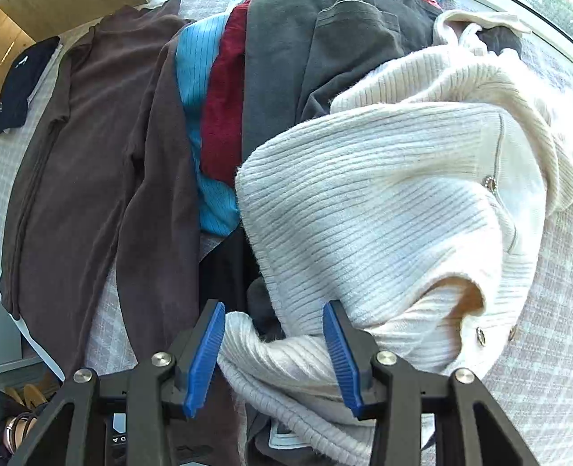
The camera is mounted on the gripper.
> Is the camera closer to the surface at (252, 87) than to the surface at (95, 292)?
yes
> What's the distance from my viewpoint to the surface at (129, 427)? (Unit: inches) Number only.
1.8
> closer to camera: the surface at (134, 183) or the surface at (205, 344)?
surface at (205, 344)
